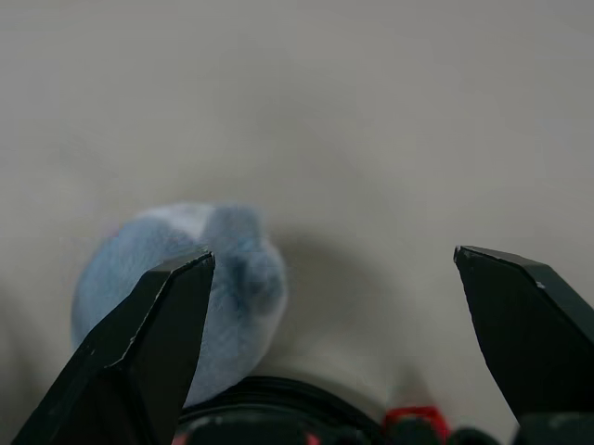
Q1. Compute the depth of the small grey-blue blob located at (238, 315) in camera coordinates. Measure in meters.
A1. 0.12 m.

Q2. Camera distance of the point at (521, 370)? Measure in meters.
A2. The point at (521, 370) sits about 0.08 m away.

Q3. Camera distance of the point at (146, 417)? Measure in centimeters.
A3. Its depth is about 6 cm.

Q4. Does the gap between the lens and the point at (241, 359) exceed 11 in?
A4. Nope

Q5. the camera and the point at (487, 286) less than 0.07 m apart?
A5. Nope

